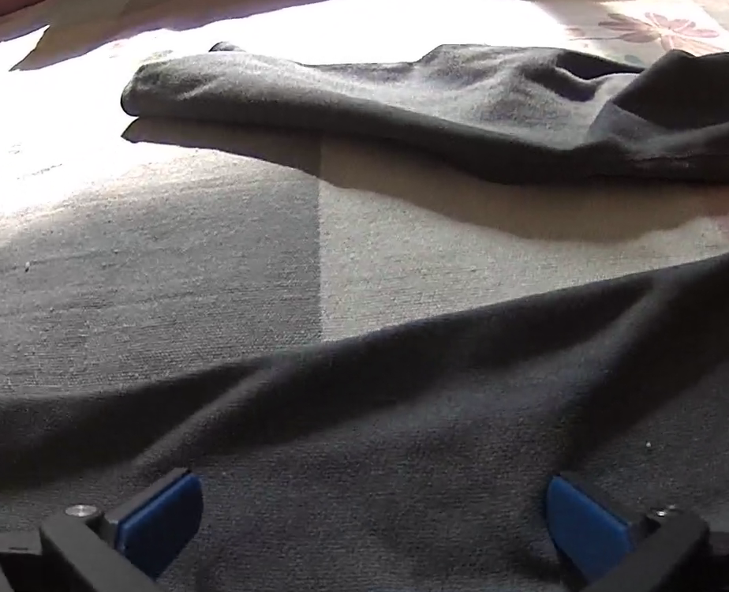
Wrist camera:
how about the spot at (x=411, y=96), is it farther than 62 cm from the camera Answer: Nope
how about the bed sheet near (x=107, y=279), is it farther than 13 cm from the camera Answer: Yep
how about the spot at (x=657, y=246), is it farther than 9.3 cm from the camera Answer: Yep
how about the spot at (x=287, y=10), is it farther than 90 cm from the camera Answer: Nope
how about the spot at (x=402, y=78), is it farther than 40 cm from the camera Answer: Nope
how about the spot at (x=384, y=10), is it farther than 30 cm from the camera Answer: Yep
